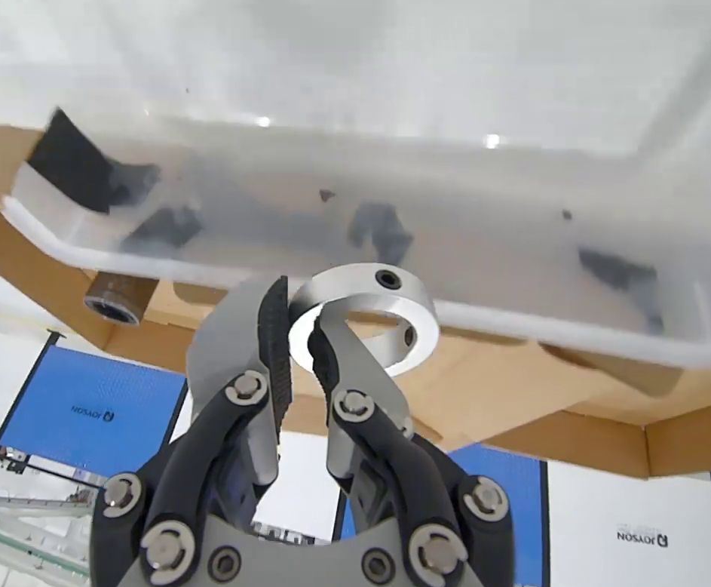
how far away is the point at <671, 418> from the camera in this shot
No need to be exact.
Looks like 44 cm.
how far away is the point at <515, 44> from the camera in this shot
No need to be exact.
Looks like 15 cm.
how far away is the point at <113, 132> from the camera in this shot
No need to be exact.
Looks like 20 cm.
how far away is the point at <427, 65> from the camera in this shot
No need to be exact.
Looks like 16 cm.
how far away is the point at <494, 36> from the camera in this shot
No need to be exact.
Looks like 15 cm.
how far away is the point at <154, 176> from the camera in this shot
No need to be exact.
Looks like 18 cm.
